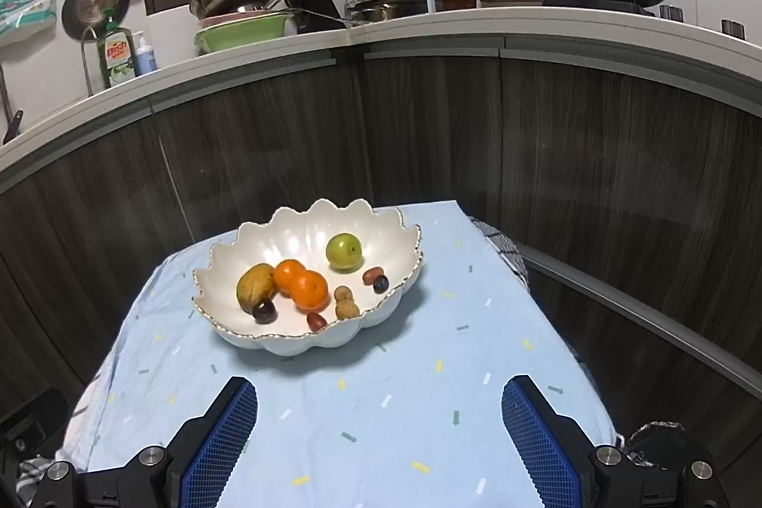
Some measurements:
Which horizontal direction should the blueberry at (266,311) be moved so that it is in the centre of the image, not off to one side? right
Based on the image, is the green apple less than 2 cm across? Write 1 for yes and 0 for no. 0
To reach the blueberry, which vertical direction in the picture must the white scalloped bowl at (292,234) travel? down
